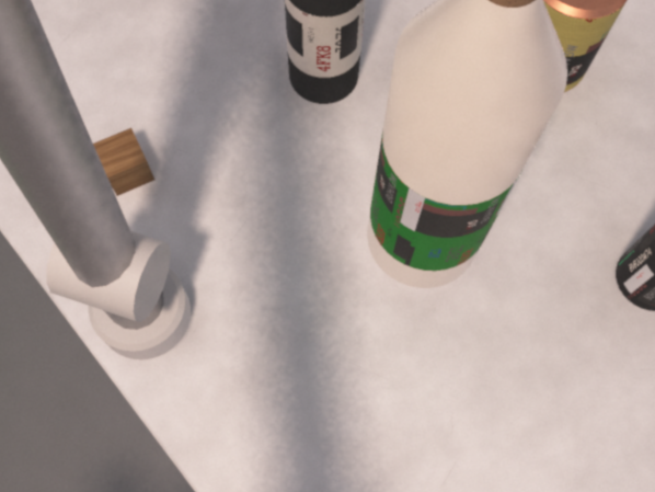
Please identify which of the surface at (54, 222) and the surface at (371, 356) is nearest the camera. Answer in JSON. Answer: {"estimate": "surface at (54, 222)"}
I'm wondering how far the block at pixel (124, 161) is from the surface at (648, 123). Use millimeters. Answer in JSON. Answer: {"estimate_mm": 432}
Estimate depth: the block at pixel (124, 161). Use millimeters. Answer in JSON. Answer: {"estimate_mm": 593}
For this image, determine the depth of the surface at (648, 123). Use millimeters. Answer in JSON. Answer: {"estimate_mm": 650}
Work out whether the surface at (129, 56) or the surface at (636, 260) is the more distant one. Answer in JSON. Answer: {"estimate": "surface at (129, 56)"}
